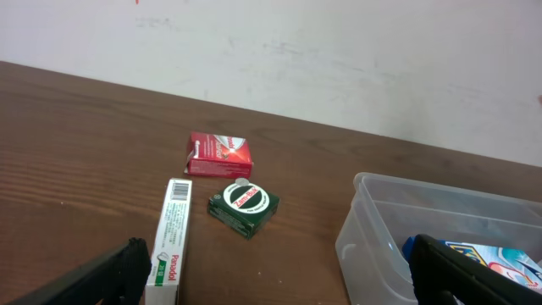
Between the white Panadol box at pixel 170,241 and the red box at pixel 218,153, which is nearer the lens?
The white Panadol box.
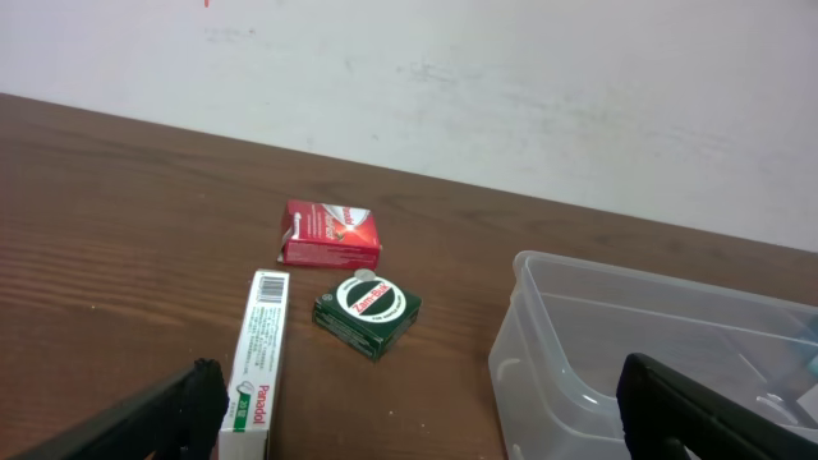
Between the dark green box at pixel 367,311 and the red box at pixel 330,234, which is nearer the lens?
The dark green box.
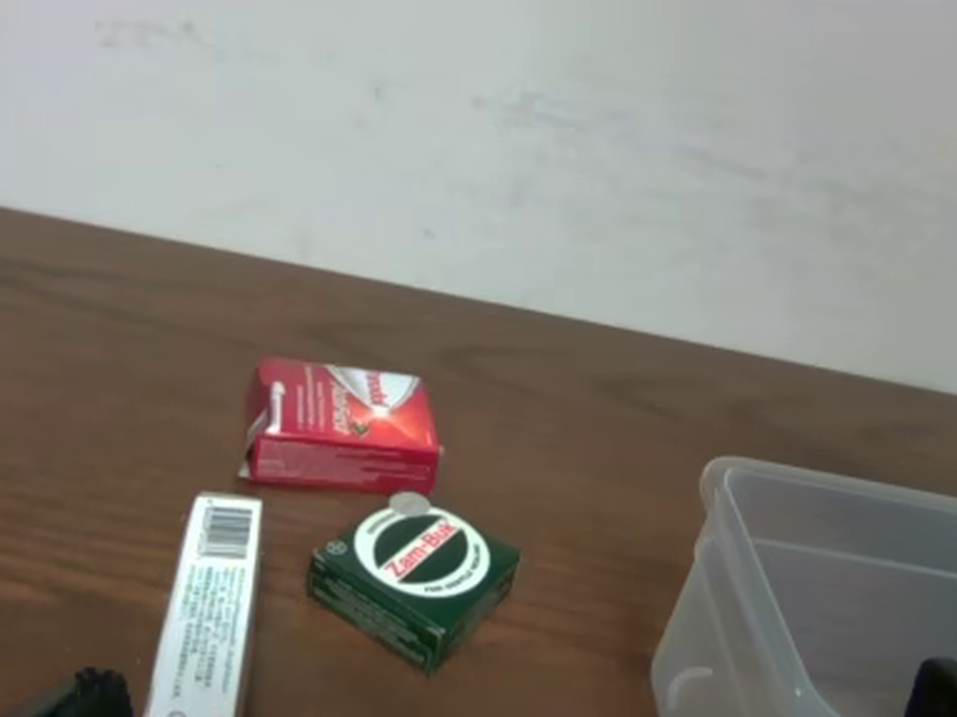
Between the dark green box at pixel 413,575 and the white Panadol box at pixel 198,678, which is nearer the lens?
The white Panadol box.
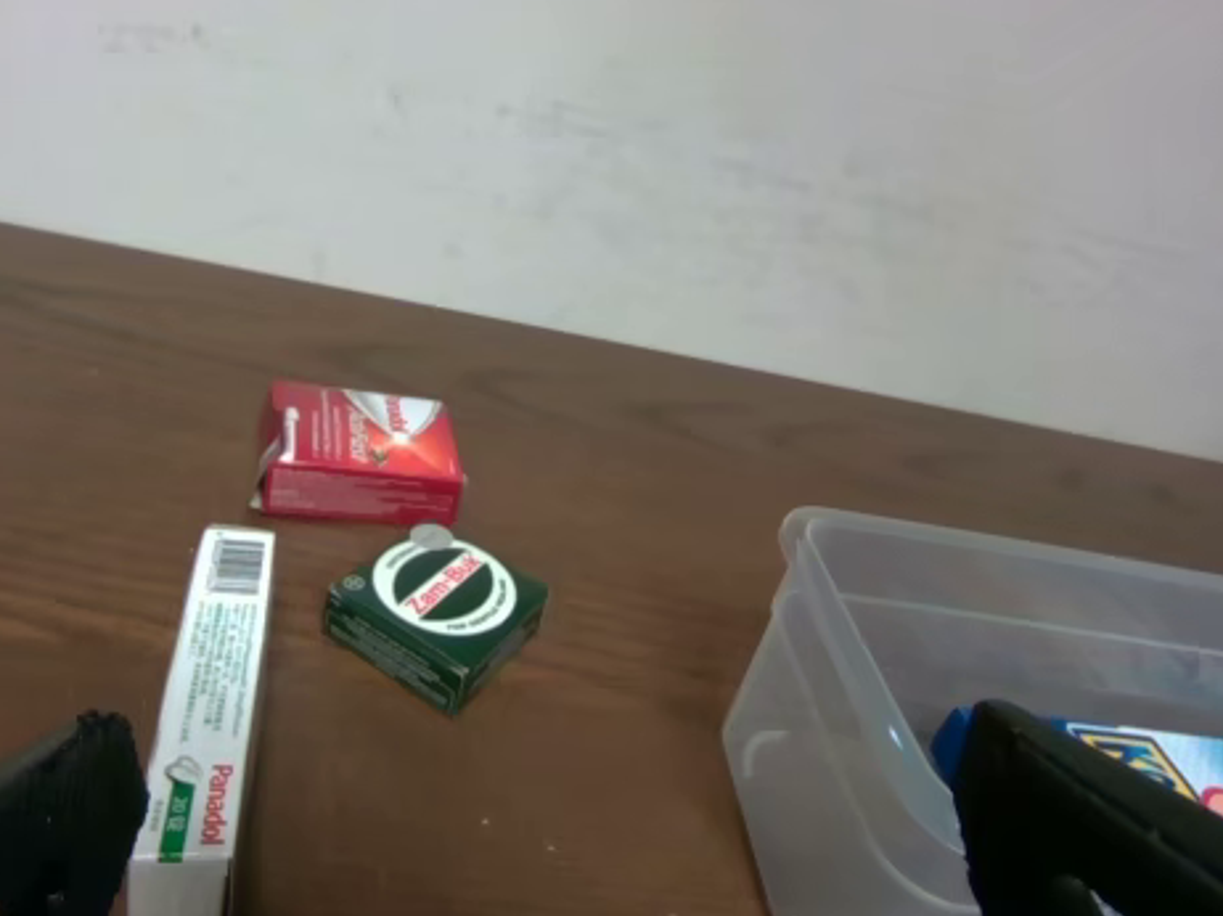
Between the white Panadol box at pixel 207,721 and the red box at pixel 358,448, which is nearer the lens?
The white Panadol box.
